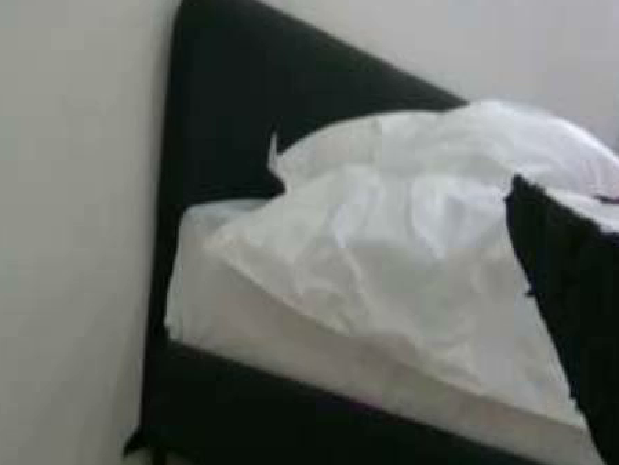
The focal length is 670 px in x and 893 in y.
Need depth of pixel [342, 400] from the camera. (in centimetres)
Roughly 95.1 centimetres from the viewpoint.
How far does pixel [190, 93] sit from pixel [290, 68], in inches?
That's roughly 9.7 inches.
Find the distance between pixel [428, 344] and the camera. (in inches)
34.3 inches from the camera.
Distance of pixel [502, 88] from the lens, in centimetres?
233.6 centimetres from the camera.
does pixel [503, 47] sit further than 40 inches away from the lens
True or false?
true
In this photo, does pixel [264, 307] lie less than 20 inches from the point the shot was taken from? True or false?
false
